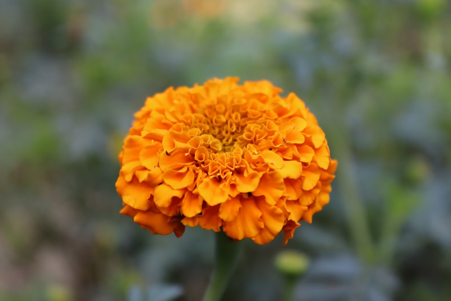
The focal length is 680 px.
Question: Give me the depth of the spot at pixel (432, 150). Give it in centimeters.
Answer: It's 38 centimetres away.

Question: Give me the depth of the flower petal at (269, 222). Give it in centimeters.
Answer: It's 20 centimetres away.

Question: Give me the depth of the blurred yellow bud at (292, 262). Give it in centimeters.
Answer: It's 27 centimetres away.

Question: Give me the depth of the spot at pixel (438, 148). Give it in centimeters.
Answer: It's 38 centimetres away.

